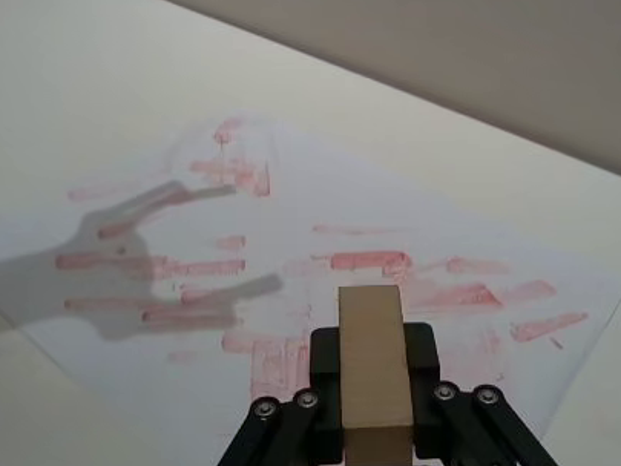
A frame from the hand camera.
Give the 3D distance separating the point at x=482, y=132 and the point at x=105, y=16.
38.8 centimeters
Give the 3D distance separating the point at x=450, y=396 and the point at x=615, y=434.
13.5 centimeters
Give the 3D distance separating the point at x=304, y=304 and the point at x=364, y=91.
23.3 centimeters
